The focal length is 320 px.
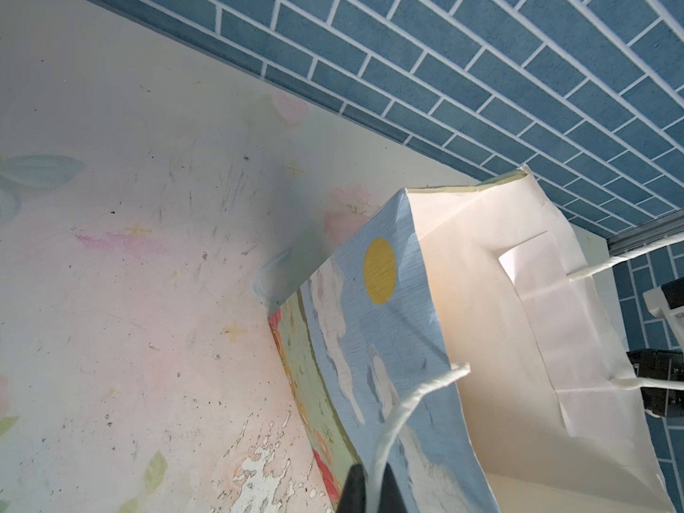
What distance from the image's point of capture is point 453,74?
467mm

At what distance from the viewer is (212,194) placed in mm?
402

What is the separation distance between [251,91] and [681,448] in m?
1.00

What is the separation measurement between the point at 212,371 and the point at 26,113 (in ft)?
0.99

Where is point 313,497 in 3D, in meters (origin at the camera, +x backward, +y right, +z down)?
(-0.325, -0.030, 0.241)

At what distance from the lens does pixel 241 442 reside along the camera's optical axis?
0.32 meters

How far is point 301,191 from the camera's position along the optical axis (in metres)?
0.45

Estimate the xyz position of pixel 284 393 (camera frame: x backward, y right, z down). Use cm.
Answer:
(-35.1, -6.2, 14.4)

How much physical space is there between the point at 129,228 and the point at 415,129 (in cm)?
43.2

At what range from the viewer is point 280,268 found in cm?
39.9

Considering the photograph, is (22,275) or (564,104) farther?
(564,104)

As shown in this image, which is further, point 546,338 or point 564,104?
point 564,104

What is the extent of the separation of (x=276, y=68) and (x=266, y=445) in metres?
0.46

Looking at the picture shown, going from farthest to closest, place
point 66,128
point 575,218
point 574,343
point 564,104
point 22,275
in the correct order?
1. point 575,218
2. point 564,104
3. point 66,128
4. point 22,275
5. point 574,343

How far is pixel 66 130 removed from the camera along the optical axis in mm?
370

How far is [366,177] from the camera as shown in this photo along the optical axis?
1.658 feet

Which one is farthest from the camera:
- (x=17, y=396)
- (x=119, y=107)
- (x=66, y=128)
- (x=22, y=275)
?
(x=119, y=107)

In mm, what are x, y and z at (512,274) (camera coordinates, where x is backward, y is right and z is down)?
(-205, 115, 12)

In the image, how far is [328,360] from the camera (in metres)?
0.20

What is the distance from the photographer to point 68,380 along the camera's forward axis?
0.961ft

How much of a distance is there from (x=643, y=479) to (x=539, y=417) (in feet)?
0.19

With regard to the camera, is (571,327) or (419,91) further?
(419,91)

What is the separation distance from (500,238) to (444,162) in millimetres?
448
